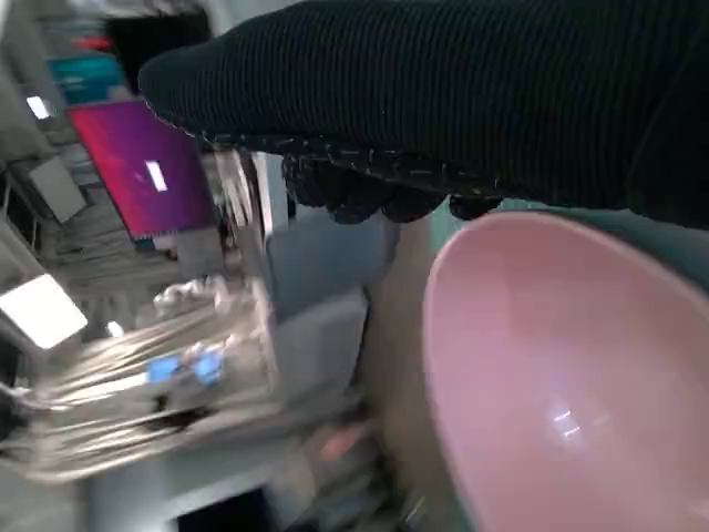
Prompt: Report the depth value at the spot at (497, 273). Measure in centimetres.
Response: ~24.1 cm.

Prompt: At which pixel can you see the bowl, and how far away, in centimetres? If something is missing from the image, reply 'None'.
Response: (554, 378), 26.2 cm

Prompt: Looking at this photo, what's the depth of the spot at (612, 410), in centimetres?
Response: ~23.5 cm.

